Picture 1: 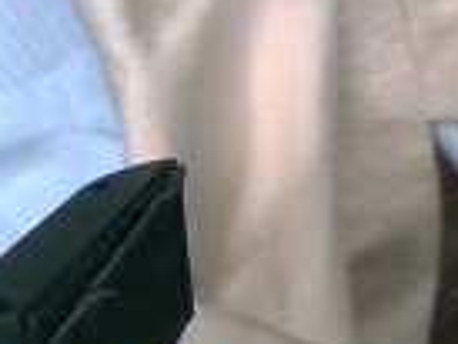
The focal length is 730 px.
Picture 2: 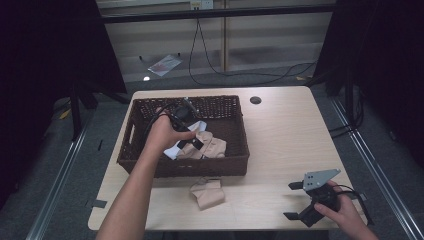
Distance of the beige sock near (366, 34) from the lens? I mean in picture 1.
Approx. 18.1 centimetres.
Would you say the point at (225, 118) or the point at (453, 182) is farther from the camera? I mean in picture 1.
The point at (453, 182).
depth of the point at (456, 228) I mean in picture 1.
Approx. 19.7 centimetres.
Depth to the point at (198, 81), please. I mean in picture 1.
Approx. 15.6 centimetres.
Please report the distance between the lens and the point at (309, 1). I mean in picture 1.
Approx. 16.9 centimetres.
